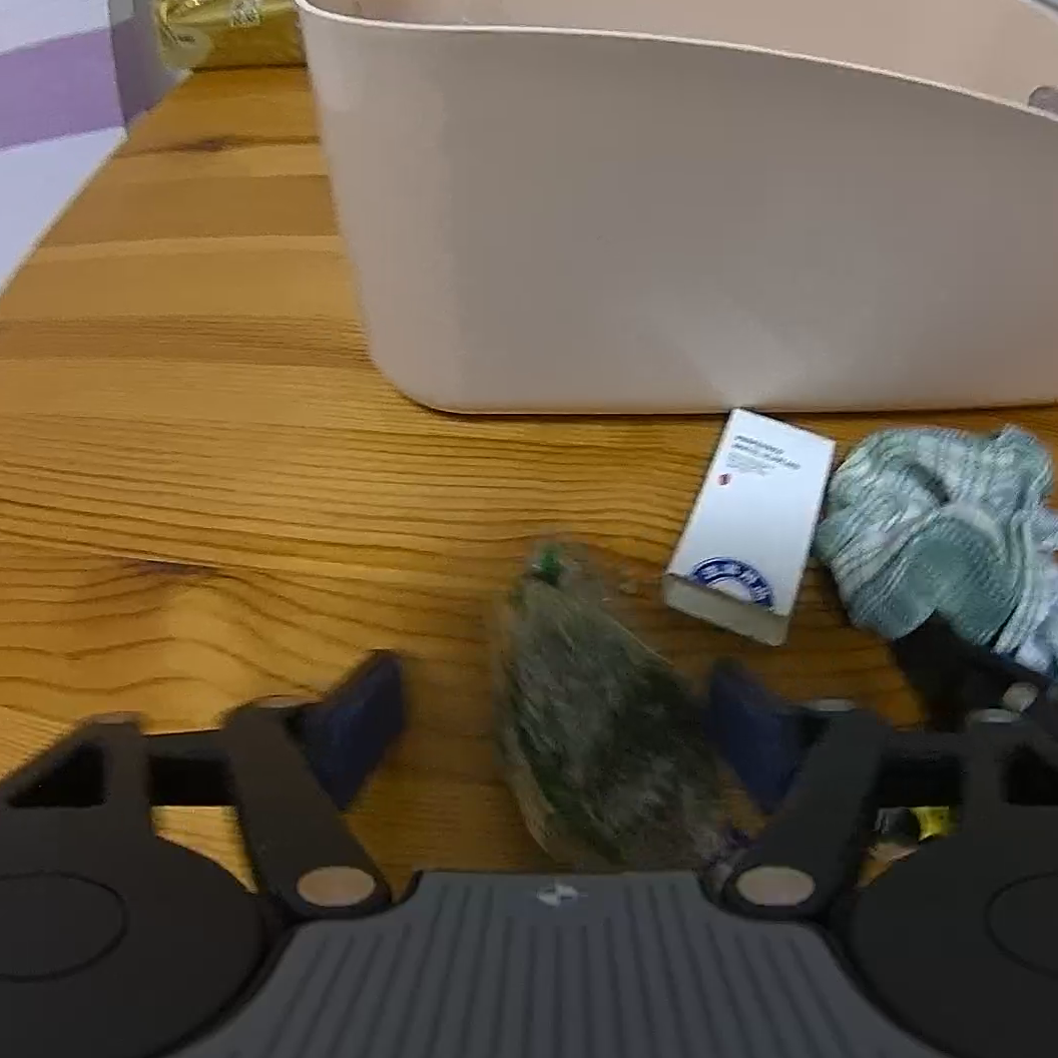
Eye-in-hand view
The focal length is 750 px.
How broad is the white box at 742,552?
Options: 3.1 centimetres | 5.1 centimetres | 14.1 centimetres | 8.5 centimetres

3.1 centimetres

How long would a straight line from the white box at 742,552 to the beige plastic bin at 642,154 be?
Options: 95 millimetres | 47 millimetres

95 millimetres

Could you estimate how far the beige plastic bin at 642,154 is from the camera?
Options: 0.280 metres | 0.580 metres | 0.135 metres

0.135 metres

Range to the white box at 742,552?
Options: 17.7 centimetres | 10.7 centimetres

17.7 centimetres

